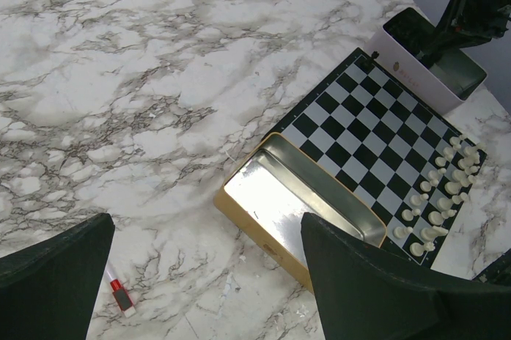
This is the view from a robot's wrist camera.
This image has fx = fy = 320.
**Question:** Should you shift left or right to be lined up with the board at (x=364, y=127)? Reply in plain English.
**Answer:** Relative to the gripper, the board is on the right.

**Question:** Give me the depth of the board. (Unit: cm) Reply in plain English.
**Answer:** In this image, the depth of the board is roughly 48.8cm.

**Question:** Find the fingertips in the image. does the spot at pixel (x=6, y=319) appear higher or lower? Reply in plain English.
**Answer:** In the image, the spot at pixel (x=6, y=319) appears lower than the fingertips.

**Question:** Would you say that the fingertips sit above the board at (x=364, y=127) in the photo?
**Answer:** No.

